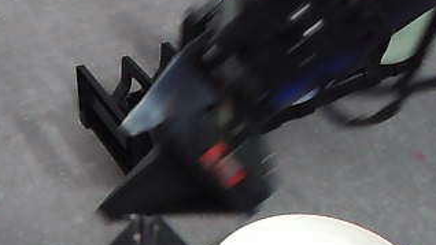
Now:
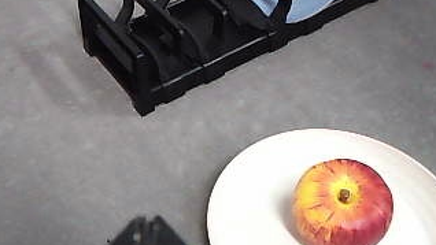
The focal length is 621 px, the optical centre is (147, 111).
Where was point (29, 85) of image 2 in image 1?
[23, 154]
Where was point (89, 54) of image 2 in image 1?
[85, 125]
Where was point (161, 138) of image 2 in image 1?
hidden
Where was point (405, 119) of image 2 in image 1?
[394, 209]
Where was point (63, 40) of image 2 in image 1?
[60, 111]
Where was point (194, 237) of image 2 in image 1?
out of view
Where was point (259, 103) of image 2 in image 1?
hidden
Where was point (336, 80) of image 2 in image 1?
[327, 165]
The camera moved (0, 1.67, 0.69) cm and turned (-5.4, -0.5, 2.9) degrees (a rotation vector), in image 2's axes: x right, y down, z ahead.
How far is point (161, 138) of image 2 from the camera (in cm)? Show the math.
In image 1: hidden, so can't triangulate
Estimated depth ≈ 58.5 cm
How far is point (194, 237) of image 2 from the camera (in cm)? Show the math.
In image 1: out of view, so can't triangulate
Estimated depth ≈ 51.2 cm
